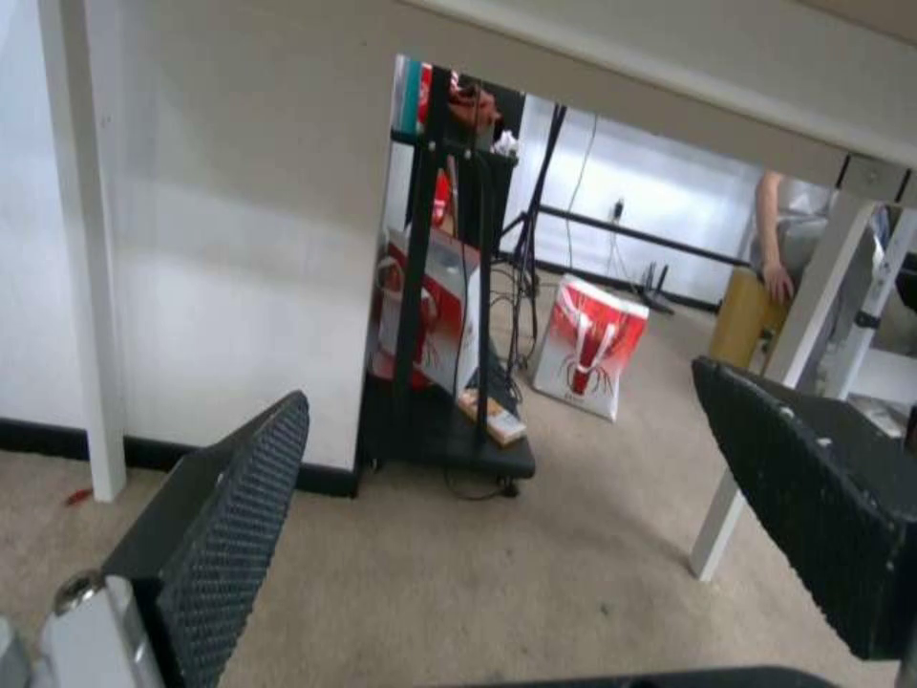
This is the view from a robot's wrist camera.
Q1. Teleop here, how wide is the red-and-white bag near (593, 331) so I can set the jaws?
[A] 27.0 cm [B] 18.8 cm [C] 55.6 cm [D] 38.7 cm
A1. [A]

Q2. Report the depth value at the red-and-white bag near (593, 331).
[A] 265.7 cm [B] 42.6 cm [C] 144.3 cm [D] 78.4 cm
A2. [C]

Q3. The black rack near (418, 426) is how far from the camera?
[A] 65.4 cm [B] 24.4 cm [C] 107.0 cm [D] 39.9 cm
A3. [C]

